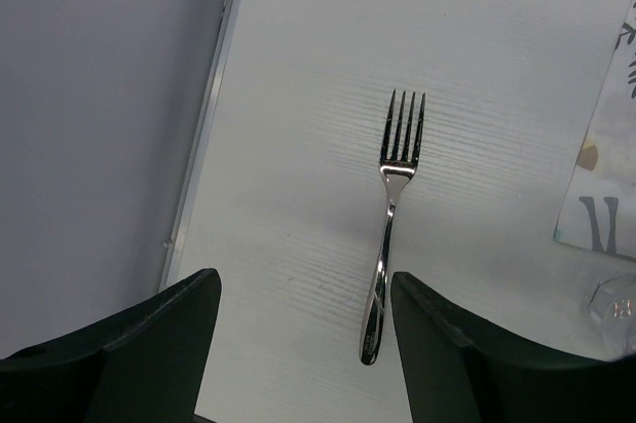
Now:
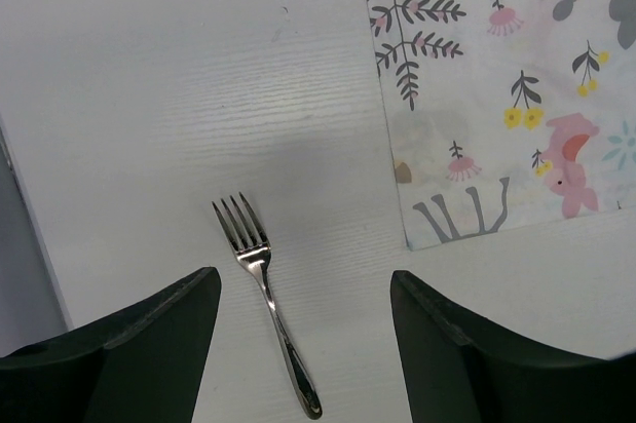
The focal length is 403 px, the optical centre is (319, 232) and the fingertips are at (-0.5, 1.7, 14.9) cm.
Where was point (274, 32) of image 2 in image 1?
out of view
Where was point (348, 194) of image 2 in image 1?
[520, 153]
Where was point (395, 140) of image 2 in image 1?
[597, 120]
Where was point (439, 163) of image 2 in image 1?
[632, 165]
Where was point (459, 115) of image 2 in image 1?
out of view
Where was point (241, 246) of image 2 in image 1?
[390, 156]
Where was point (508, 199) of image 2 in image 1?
out of view
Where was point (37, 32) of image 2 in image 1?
out of view
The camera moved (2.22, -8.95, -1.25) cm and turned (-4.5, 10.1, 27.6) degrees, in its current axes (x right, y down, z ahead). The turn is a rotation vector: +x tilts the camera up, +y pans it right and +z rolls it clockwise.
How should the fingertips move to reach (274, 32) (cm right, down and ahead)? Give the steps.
Match in image 1: out of view, so can't triangulate
Depth ≈ 25.7 cm
Right of the camera = (x − centre x) × depth ÷ focal length = (274 − 319) × 25.7 ÷ 403 = -2.9 cm
Down from the camera = (y − centre y) × depth ÷ focal length = (32 − 232) × 25.7 ÷ 403 = -12.8 cm
Offset = (right, down, depth) − fingertips = (-2.9, -12.8, 25.7) − (-0.5, 1.7, 14.9) = (-2.4, -14.5, 10.8) cm
Between the fingers? no
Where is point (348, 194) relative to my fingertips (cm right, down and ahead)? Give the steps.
Match in image 1: (520, 153)
Lens distortion: small
Corrected for the turn = (520, 153) rotated by (4.5, -10.1, -27.6) degrees = (381, 61)
Disparity in y = 61 − 194 = -133 px
Pixels from centre = 61 − 232 = -171 px
Depth = (focal length × move down − pixels from centre × move ahead) ÷ disparity = (403 × (-8.95) − (-171) × (-1.25)) ÷ (-133) = (-3606.85 − 213.75) ÷ (-133) = -3820.6 ÷ (-133) = 28.7 cm
Right of the camera = (x − centre x) × depth ÷ focal length = (348 − 319) × 28.7 ÷ 403 = 2.1 cm
Down from the camera = (y − centre y) × depth ÷ focal length = (194 − 232) × 28.7 ÷ 403 = -2.7 cm
Offset = (right, down, depth) − fingertips = (2.1, -2.7, 28.7) − (-0.5, 1.7, 14.9) = (2.6, -4.4, 13.8) cm
Between the fingers? no
